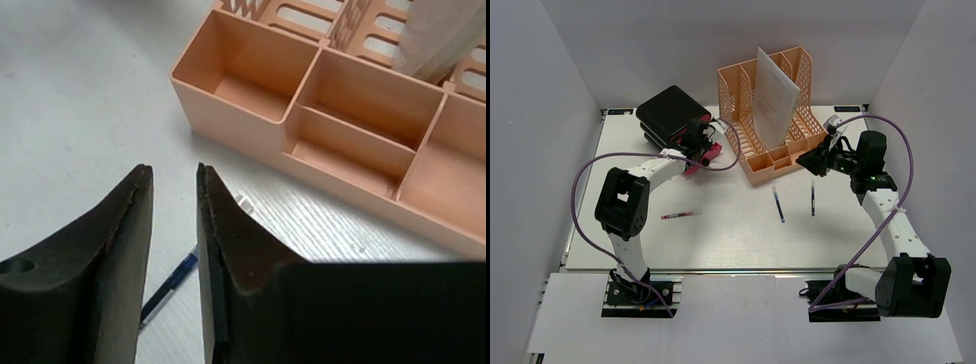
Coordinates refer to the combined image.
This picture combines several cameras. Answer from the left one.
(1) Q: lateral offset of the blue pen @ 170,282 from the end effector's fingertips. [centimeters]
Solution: Left by 1.2 centimeters.
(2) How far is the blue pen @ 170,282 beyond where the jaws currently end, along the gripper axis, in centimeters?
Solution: 5.4 centimeters.
